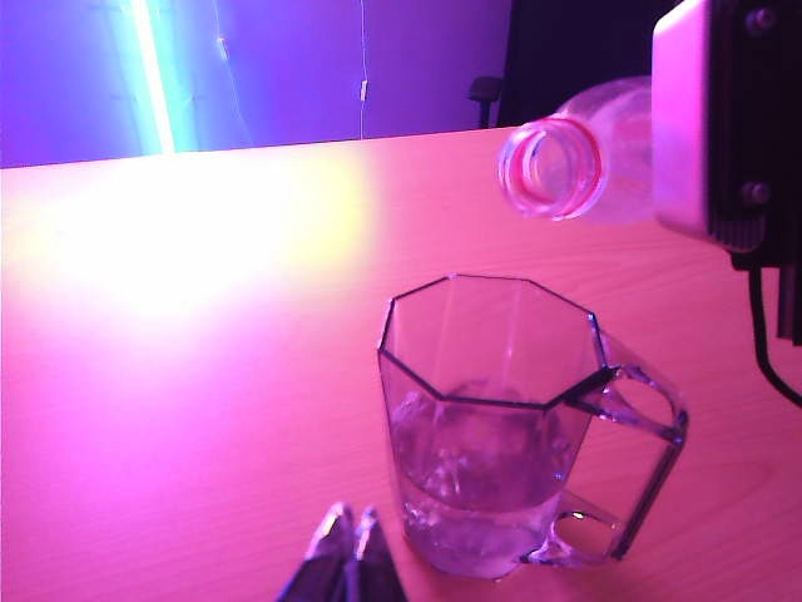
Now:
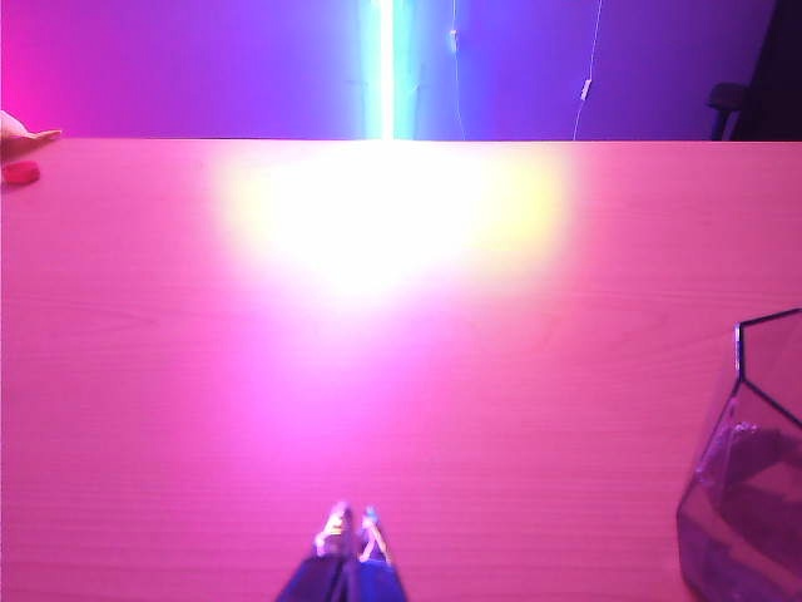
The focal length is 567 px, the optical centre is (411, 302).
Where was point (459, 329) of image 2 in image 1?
[205, 346]
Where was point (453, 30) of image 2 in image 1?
[219, 36]
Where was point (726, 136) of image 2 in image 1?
[491, 124]
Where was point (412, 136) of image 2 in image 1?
[196, 148]
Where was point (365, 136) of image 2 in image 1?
[142, 152]
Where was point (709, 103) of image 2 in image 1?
[469, 96]
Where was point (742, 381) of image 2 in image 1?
[381, 351]
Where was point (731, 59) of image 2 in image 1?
[486, 54]
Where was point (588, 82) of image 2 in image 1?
[365, 82]
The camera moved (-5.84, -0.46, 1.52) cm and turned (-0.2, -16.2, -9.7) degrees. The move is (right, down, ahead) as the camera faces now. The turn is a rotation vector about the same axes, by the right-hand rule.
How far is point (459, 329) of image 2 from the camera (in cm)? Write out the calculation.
In image 1: (205, 346)
Lens distortion: small
With the camera's turn undone = (205, 346) rotated by (0.2, 16.2, 9.7) degrees = (369, 321)
Parallax in x = 369 − 459 = -90 px
Pixels from centre = 369 − 411 = -42 px
Depth = (focal length × move right − pixels from centre × move ahead) ÷ parallax = (567 × (-5.84) − (-42) × 1.52) ÷ (-90) = (-3311.28 − (-63.84)) ÷ (-90) = -3247.44 ÷ (-90) = 36.1 cm
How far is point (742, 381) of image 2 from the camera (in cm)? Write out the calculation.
In image 1: (381, 351)
Lens distortion: small
With the camera's turn undone = (381, 351) rotated by (0.2, 16.2, 9.7) degrees = (535, 358)
Parallax in x = 535 − 742 = -207 px
Pixels from centre = 535 − 411 = 124 px
Depth = (focal length × move right − pixels from centre × move ahead) ÷ parallax = (567 × (-5.84) − 124 × 1.52) ÷ (-207) = (-3311.28 − 188.48) ÷ (-207) = -3499.76 ÷ (-207) = 16.9 cm
